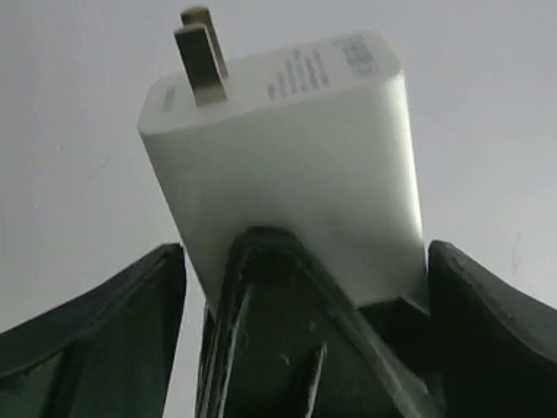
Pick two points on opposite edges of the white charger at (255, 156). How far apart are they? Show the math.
Actual size ≈ 5.3 cm
Opposite edges: (149, 154), (414, 161)
Size in the image = sqrt((414 - 149)^2 + (161 - 154)^2) = 265 px
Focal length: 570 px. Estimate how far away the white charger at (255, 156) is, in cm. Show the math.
Distance = focal length * actual size / size in the image = 570 * 5.3 / 265 = 11.4 cm
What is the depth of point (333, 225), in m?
0.121
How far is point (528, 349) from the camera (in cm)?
7.8
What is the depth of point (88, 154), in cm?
62.6
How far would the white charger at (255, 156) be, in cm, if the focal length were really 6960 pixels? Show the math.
Distance = focal length * actual size / size in the image = 6960 * 5.3 / 265 = 139.2 cm
